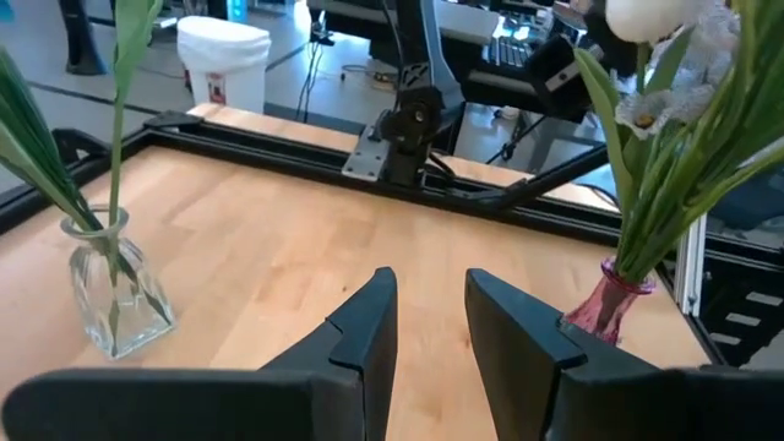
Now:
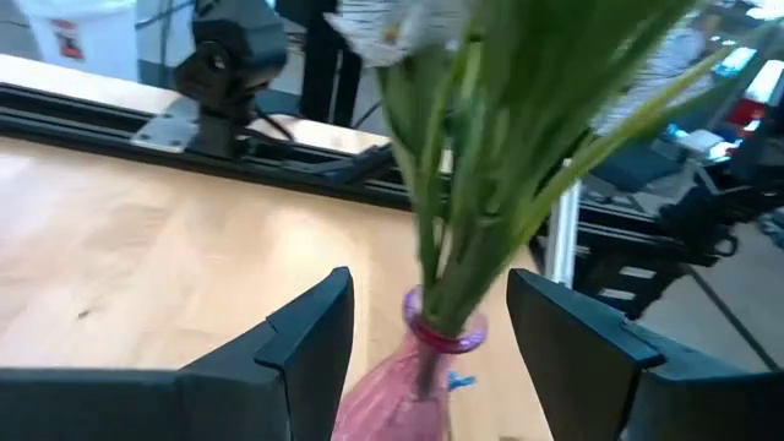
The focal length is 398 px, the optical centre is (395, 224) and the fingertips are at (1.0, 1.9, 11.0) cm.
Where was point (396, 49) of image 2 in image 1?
[647, 132]
